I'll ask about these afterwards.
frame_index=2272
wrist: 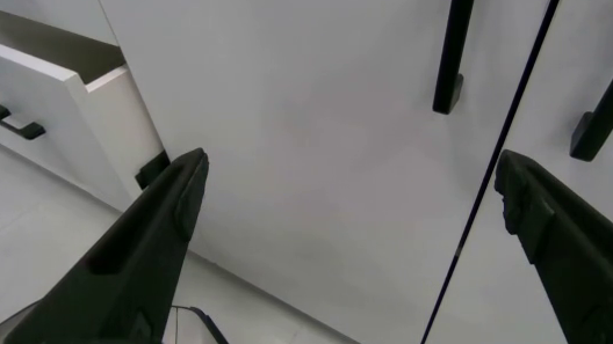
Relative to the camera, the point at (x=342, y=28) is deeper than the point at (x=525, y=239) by 14.5 centimeters.
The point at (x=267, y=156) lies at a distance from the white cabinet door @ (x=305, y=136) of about 7.0 centimeters.
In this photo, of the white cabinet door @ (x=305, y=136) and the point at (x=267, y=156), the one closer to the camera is the white cabinet door @ (x=305, y=136).
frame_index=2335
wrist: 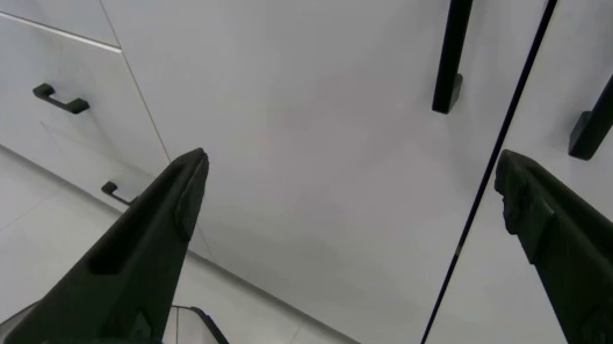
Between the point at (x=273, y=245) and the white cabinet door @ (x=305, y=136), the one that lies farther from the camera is the point at (x=273, y=245).
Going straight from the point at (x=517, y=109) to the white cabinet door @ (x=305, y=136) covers 17.4 centimeters.
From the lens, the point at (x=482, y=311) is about 36.1 centimeters away.
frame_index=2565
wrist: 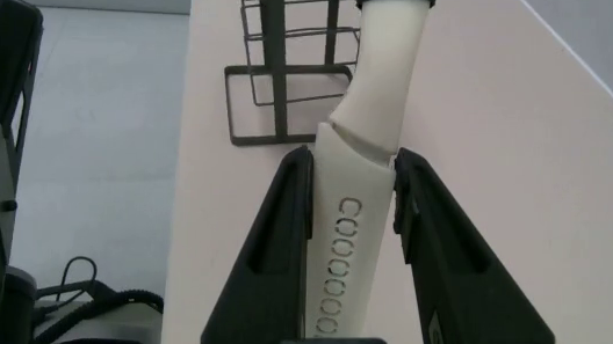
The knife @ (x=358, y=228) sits 11.8 centimeters from the camera.
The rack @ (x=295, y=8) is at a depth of 54.9 centimeters.
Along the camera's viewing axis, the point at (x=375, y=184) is 11.1 centimeters out.
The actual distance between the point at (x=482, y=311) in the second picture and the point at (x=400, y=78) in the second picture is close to 25.5 centimeters.
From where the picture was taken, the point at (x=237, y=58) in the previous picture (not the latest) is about 32.2 centimeters away.
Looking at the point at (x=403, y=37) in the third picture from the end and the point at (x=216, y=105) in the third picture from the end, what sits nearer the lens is the point at (x=403, y=37) in the third picture from the end.
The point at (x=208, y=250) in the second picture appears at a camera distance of 68.8 centimeters.
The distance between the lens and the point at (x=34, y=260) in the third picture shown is 107.7 centimeters.
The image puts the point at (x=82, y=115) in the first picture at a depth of 43.8 centimeters.
